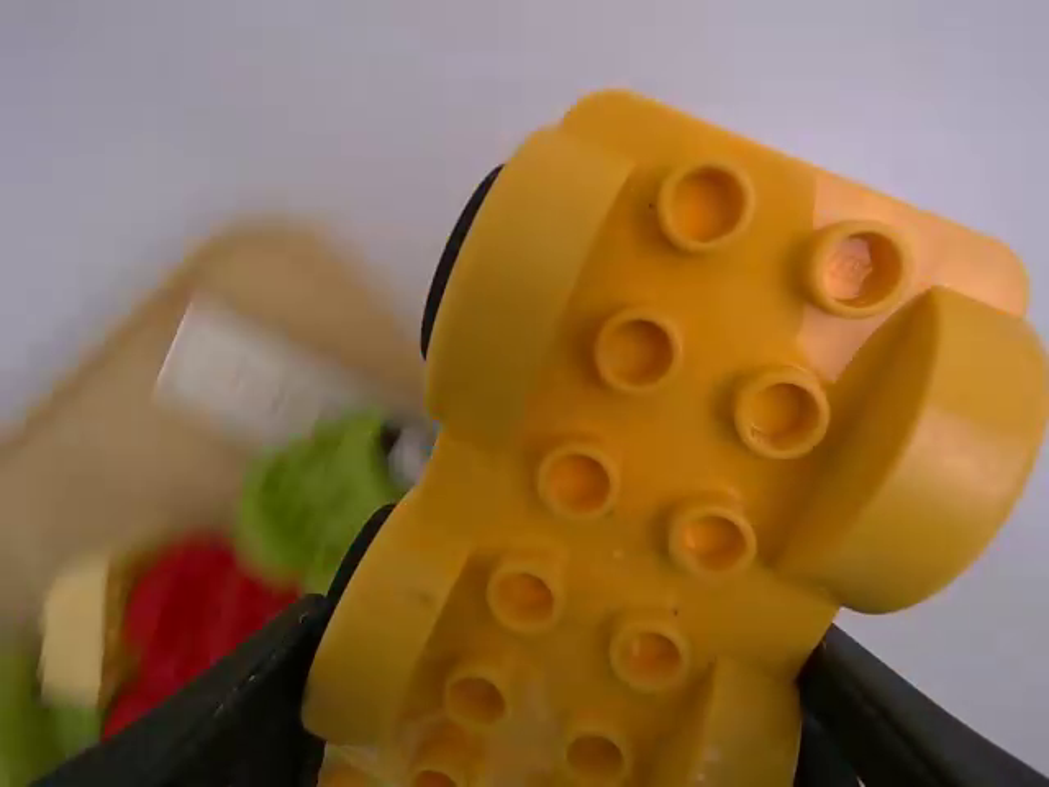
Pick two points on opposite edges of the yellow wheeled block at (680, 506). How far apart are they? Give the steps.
True span ≈ 5.4 cm
Edges: (430, 406), (917, 601)
Span in the image = √((917 − 430)² + (601 − 406)²) = 525 px
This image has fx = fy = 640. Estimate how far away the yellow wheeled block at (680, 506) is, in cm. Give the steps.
Depth = focal length × true span ÷ span in the image = 640 × 5.4 ÷ 525 = 6.6 cm
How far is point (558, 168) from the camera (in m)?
0.063
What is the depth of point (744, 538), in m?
0.068
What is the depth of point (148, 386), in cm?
22.5
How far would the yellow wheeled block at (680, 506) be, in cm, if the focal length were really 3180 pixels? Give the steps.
Depth = focal length × true span ÷ span in the image = 3180 × 5.4 ÷ 525 = 32.7 cm
